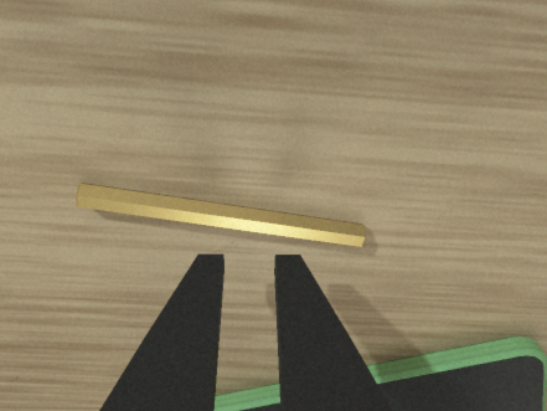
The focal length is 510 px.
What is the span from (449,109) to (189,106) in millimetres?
65

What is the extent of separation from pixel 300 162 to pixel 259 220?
0.064ft

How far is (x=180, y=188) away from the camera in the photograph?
0.139m

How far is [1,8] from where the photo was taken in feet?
0.363

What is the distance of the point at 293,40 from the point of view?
0.385 feet

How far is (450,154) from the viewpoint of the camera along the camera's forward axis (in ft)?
0.448

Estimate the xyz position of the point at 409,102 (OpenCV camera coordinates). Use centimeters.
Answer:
(3.4, -2.6, 12.7)

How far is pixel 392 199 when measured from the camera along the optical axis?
0.144 m

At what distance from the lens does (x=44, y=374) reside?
0.183 m

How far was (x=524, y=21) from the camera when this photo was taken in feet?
0.384

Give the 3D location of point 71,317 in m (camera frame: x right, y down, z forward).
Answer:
(-0.067, 0.037, 0.166)

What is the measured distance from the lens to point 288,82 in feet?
0.404

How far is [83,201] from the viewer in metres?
0.133

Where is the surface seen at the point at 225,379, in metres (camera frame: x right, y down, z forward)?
(-0.018, 0.064, 0.188)

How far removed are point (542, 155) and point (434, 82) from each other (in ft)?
0.128
